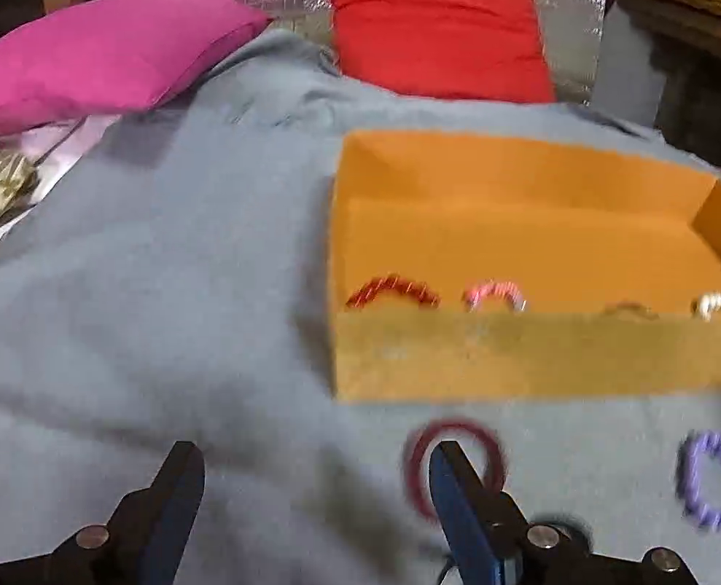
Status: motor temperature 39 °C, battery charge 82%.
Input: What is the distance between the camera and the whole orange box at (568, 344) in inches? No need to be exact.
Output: 7 inches.
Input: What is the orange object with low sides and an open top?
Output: It is an open box.
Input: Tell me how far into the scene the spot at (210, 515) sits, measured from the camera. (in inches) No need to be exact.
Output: 7 inches.
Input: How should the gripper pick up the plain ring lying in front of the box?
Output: Pinch one side of the band gently.
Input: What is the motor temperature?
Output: The motor temperature is 39 °C.
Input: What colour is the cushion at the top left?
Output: The cushion at the top left is bright pink.
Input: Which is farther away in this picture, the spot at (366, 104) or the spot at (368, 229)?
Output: The spot at (366, 104).
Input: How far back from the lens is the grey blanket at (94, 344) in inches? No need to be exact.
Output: 9 inches.
